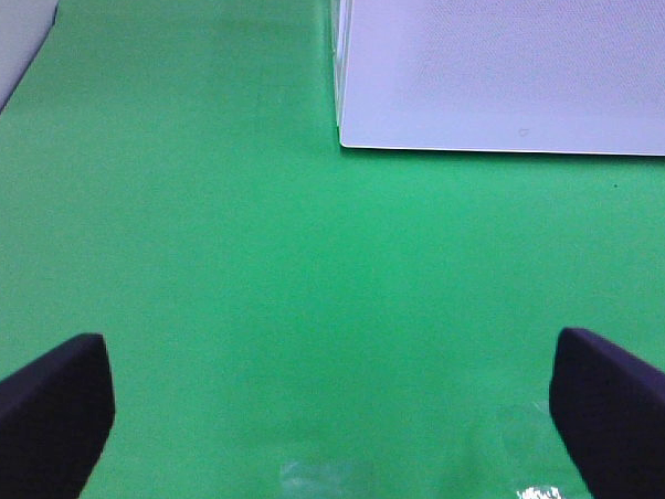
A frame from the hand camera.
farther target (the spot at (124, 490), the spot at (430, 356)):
The spot at (430, 356)
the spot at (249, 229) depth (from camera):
469mm
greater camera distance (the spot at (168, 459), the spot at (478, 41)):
The spot at (478, 41)
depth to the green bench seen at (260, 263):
448mm
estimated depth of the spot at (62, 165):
506mm
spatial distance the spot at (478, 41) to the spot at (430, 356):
259mm
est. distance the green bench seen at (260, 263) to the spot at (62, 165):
218mm
